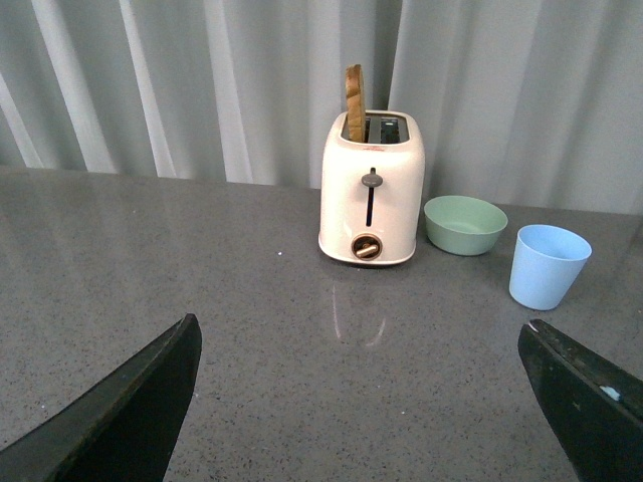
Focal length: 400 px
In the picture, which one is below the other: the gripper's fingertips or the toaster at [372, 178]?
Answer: The gripper's fingertips.
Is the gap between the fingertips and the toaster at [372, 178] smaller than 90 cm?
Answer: Yes.
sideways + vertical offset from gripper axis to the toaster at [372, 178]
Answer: 4.9 cm to the right and 9.0 cm down.
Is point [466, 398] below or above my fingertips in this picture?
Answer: Below.
